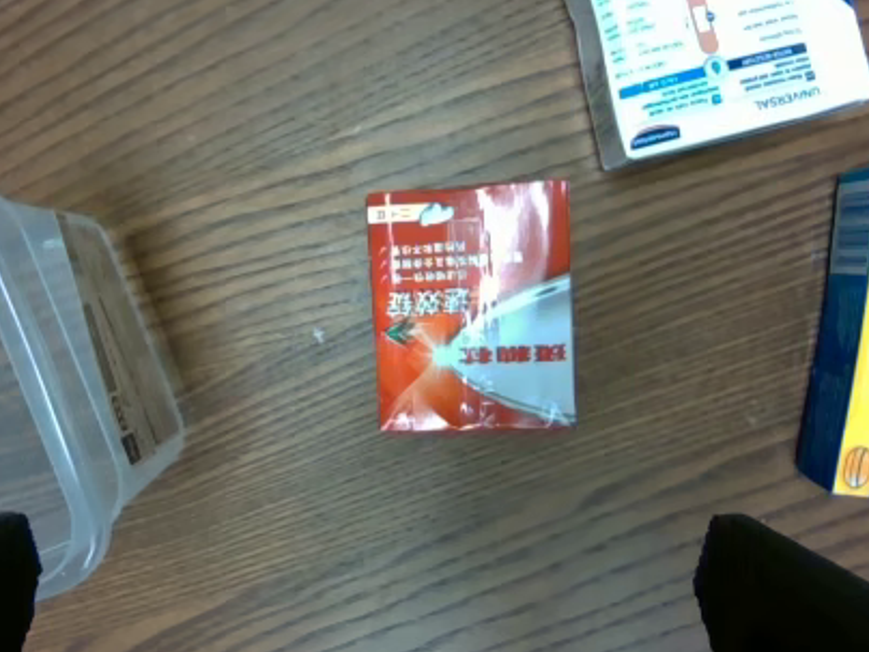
**Question:** Estimate the small red box's real width, not how big it looks in the image. Use inches. Round it. Spell it out.
**Answer:** Three inches

**Question:** How far from the camera would you say the small red box is? Use inches. Round it. Spell it out.
**Answer:** Ten inches

